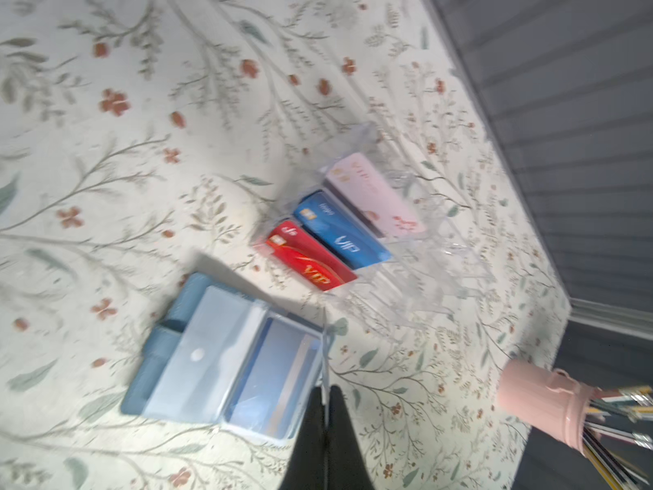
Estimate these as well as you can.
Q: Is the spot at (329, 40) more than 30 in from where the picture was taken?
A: No
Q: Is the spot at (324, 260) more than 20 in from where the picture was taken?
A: No
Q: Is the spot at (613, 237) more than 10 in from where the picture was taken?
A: Yes
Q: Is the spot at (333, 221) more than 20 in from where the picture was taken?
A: No
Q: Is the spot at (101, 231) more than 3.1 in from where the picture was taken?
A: Yes
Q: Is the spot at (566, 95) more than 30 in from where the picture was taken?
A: No
